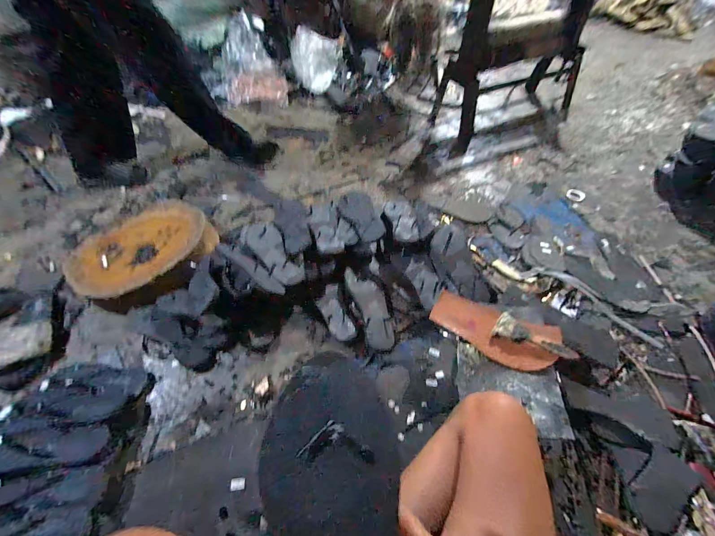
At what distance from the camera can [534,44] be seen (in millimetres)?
1472

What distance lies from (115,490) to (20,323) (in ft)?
1.784

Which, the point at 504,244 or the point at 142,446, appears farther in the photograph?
the point at 504,244

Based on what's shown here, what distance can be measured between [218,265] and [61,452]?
43.5cm

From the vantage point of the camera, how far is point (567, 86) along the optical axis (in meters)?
1.471

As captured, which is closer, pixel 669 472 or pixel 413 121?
pixel 669 472

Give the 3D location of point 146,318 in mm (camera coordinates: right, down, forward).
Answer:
(-514, 123, 759)

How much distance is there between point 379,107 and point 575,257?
3.613ft

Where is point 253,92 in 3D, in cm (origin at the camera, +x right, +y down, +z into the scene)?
(-48.7, -82.0, 145.6)

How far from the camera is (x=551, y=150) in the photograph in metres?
1.251

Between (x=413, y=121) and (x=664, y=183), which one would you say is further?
(x=413, y=121)

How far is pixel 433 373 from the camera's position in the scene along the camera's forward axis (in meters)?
0.686

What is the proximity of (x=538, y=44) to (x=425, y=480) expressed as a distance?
186.0 centimetres

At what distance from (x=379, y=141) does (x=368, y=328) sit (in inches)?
35.64

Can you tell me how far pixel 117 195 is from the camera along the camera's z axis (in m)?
1.107

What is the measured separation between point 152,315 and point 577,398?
966mm

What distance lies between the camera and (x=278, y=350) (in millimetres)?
734

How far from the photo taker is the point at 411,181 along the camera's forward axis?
1164mm

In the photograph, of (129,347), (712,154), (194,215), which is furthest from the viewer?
(712,154)

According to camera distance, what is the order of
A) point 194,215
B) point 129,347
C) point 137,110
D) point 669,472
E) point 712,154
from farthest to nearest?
point 137,110 > point 712,154 > point 194,215 > point 129,347 > point 669,472

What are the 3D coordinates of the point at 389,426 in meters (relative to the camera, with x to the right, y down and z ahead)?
(0.062, 0.314, 0.616)

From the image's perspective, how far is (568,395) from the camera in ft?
2.080

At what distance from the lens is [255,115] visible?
1.445 meters
